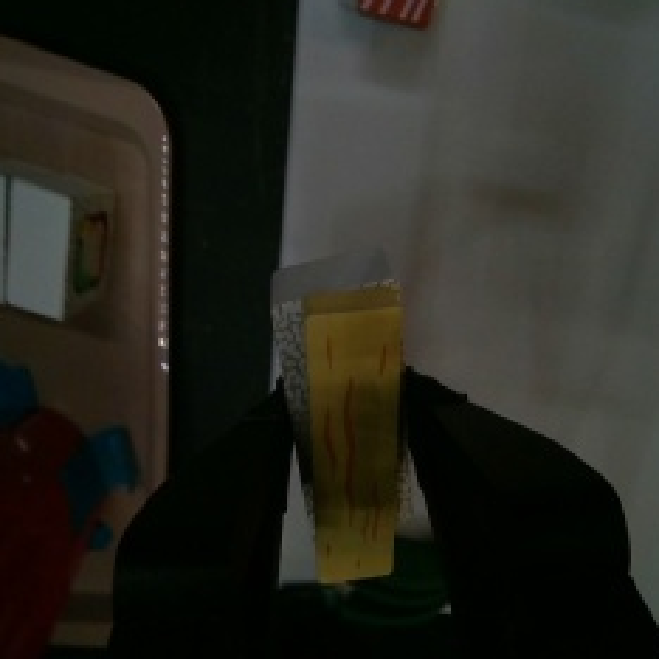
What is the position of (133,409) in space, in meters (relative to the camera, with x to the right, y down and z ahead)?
(-0.103, 0.032, 0.233)

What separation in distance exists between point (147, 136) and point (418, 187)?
126 millimetres

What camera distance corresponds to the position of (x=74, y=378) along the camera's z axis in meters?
0.231

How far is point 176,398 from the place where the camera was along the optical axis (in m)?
0.239

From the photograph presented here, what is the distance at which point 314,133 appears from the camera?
0.204 m

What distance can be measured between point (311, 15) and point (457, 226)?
9.8 cm

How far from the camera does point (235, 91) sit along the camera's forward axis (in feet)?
0.658

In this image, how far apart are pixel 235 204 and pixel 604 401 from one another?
208 millimetres

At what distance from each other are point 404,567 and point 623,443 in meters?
0.132

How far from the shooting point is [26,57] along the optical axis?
0.195 m

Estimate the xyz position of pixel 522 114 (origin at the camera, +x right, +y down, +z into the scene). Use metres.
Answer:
(0.088, -0.074, 0.198)

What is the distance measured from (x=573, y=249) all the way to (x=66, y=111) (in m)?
0.243

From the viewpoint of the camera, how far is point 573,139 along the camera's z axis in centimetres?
20.0

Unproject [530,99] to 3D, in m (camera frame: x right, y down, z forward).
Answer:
(0.091, -0.078, 0.196)

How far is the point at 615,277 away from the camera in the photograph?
0.216 m

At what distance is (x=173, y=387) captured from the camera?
0.236m

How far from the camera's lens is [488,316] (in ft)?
0.732

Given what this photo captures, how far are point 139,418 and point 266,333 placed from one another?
0.075m
